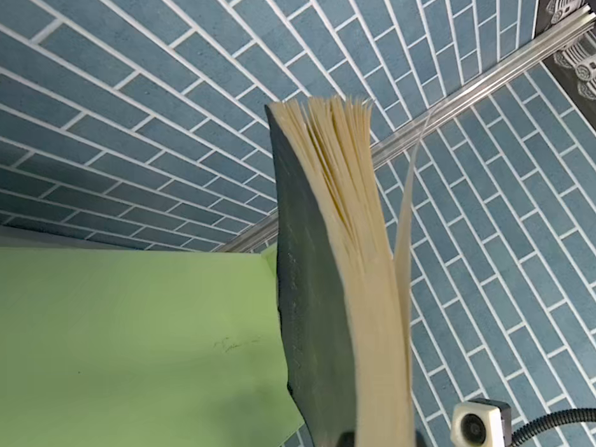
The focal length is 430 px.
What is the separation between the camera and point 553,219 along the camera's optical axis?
714 millimetres

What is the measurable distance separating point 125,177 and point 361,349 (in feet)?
2.146

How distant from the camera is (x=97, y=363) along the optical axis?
0.313 m

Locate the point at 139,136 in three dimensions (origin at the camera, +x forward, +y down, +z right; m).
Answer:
(0.618, -0.110, -0.203)

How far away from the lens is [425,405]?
780 mm

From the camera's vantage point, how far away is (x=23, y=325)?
28.7cm

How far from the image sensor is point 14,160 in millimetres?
584

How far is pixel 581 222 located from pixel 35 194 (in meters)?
0.851

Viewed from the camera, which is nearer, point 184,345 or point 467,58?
point 184,345

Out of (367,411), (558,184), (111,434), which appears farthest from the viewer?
(558,184)

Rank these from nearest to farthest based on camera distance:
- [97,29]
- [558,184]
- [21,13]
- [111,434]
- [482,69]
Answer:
[111,434]
[21,13]
[97,29]
[558,184]
[482,69]

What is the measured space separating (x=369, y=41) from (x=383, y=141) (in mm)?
288

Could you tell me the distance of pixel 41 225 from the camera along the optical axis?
0.711 metres

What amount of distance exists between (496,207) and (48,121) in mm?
700

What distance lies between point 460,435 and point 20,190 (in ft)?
1.974

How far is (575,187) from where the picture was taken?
27.67 inches

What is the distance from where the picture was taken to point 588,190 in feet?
2.270

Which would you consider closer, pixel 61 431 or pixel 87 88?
pixel 61 431

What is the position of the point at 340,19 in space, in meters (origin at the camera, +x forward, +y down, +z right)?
(0.558, -0.253, 0.059)

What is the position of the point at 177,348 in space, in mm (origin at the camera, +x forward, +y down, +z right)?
(380, 94, -93)

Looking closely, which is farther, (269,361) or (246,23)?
(246,23)

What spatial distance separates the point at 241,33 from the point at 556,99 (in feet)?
1.983

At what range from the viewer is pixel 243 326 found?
47.3cm
